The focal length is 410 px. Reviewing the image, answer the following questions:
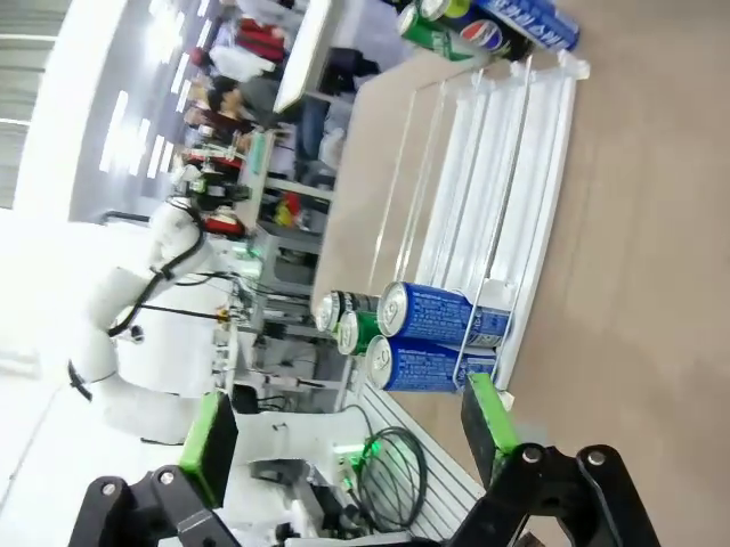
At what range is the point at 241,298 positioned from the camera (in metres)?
2.692

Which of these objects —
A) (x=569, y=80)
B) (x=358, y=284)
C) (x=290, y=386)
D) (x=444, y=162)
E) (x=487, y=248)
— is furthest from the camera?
(x=290, y=386)

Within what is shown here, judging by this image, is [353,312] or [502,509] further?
[353,312]

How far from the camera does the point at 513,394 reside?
399 millimetres

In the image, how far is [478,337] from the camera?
389 millimetres

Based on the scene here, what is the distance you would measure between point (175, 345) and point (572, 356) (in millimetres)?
2654

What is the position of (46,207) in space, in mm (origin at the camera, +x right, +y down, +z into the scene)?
(-3033, -724, 3070)

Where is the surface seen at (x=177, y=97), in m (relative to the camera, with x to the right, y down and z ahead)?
(-2.595, -2.581, 4.931)

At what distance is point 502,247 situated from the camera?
1.448 ft

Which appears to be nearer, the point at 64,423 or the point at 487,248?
the point at 487,248

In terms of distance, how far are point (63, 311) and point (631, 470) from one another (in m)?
4.457

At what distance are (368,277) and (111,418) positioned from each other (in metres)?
0.609

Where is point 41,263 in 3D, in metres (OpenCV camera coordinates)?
(-3.138, -0.197, 3.155)

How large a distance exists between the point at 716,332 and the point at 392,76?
76.6cm

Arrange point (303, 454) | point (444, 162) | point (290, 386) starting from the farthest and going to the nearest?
point (290, 386) → point (303, 454) → point (444, 162)

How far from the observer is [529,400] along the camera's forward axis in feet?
1.241

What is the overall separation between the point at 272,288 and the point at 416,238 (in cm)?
202.6

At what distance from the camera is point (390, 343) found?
369mm

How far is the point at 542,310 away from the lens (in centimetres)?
38.6

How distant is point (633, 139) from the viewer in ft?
0.988

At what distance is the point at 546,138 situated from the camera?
39.4cm

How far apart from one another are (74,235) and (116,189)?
1288 millimetres

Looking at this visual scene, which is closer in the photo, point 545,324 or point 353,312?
point 545,324
